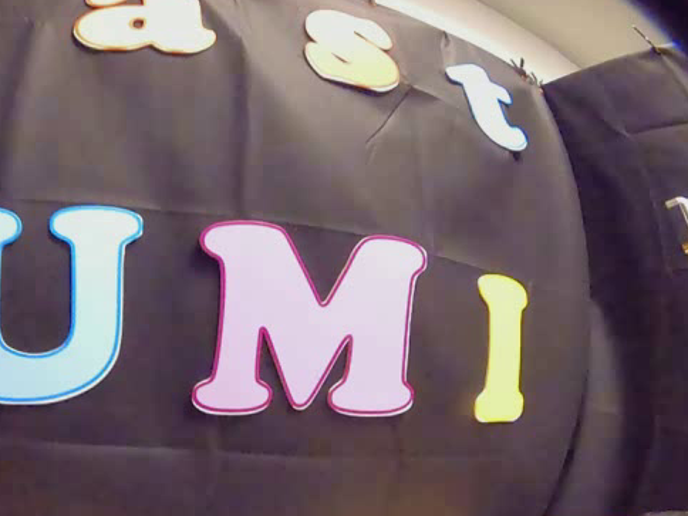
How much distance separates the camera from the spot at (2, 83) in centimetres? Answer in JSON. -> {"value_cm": 42.8}
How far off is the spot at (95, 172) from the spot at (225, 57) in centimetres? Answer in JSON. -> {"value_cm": 26.6}
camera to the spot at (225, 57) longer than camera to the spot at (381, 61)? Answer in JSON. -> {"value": false}
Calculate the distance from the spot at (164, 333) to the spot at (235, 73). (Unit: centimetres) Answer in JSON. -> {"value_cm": 41.0}
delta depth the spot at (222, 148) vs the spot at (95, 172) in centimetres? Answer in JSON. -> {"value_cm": 7.9}
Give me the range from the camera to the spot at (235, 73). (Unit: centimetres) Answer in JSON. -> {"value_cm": 57.6}
